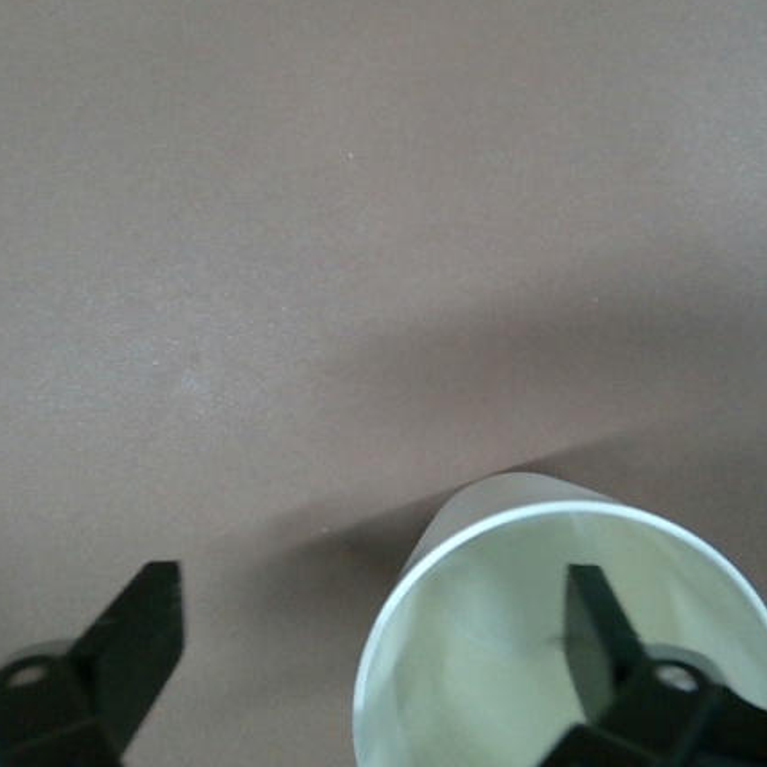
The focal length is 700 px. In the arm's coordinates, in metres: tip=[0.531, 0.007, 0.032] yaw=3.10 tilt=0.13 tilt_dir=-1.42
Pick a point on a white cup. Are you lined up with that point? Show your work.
White cup: at (466, 685)
Spot straight below the gripper: (373, 606)
Error right in the picture ~ 0.022 m
Error up in the picture ~ -0.030 m
Picture right, in the arm's axes = (cos(yaw), sin(yaw)) = (cos(3.10), sin(3.10)) = (-0.999, 0.042)
Picture up, in the arm's axes = (-sin(yaw), cos(yaw)) = (-0.042, -0.999)
Move = error right * picture right + error up * picture up = 0.022 * (-0.999, 0.042) + (-0.030) * (-0.042, -0.999) = (-0.021, 0.031) m
Target = tip + move = (0.531, 0.007) + (-0.021, 0.031) = (0.510, 0.038) m
Distance to move = sqrt((-0.021)**2 + 0.031**2) = 0.037 m
Lined up (within 0.02 m)? 0.037 >= 0.02, so no
